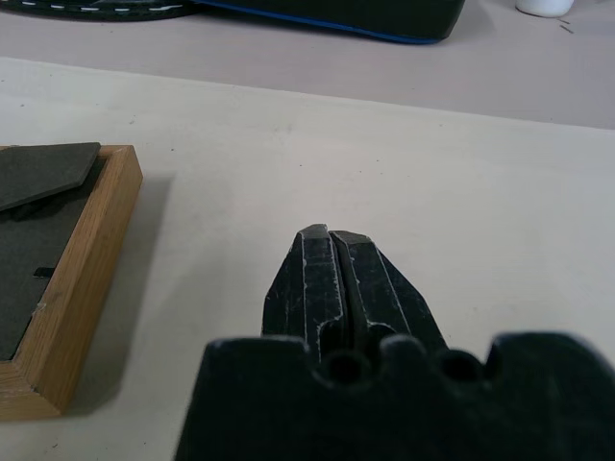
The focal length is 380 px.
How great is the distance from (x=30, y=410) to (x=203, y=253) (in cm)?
7.7

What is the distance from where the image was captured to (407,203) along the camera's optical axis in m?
0.19

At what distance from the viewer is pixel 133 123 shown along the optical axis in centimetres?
22.1

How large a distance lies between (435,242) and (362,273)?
0.11m

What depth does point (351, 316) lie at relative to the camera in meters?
0.07

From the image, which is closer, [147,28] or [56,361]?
[56,361]

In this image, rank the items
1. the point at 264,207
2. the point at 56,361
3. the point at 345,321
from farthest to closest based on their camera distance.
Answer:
the point at 264,207 > the point at 56,361 > the point at 345,321

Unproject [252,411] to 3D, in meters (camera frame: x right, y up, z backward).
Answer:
(-0.007, -0.024, -0.050)

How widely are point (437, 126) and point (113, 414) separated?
224 mm

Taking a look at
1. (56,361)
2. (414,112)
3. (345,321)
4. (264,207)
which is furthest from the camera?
(414,112)

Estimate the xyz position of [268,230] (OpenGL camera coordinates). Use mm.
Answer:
(-15, 0, -170)

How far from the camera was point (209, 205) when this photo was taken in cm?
18.0

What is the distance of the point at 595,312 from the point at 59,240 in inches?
8.05

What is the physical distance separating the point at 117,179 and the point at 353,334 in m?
0.13

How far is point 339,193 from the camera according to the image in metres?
0.19

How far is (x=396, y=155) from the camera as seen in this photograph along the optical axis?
0.21m

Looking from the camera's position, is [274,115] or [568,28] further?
[568,28]

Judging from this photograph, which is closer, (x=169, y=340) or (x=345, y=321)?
(x=345, y=321)

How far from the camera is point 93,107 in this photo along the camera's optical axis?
22.9 cm

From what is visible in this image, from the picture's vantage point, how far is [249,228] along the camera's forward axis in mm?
171

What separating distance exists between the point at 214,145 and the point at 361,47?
181 mm

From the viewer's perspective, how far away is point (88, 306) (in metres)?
0.13

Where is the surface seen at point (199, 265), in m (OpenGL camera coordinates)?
(-0.042, -0.015, -0.156)
